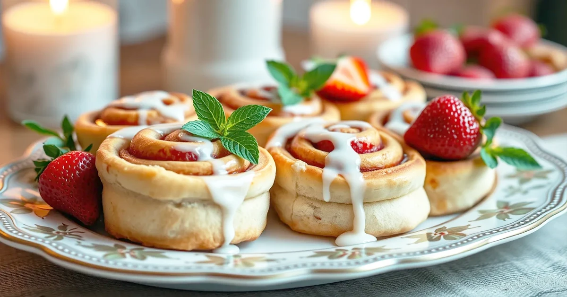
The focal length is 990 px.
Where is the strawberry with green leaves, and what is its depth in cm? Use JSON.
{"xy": [461, 133], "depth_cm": 46.6}
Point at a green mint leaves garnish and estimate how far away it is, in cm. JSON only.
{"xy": [227, 126], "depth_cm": 44.0}
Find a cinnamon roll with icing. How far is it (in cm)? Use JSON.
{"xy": [181, 189], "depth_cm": 41.0}
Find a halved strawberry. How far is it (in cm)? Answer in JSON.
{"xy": [347, 81], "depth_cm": 54.5}
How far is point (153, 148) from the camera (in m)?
0.43
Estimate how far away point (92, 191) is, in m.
0.44
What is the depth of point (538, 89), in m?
0.61
